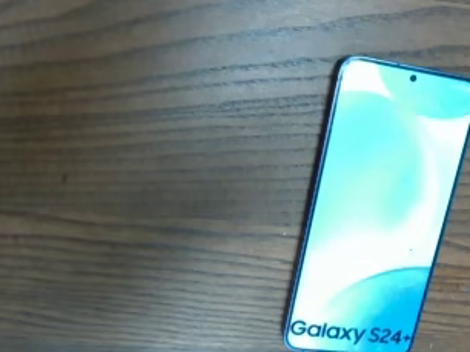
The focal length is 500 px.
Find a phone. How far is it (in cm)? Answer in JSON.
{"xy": [401, 112], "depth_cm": 24.8}
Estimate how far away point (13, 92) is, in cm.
22.9
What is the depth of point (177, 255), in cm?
26.0
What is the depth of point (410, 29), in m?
0.247
